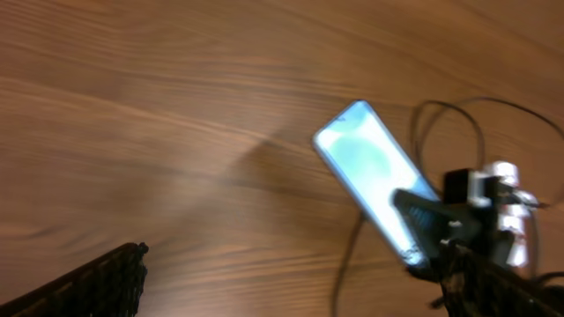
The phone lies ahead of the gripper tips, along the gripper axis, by 0.18 m.
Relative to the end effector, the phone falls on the right.
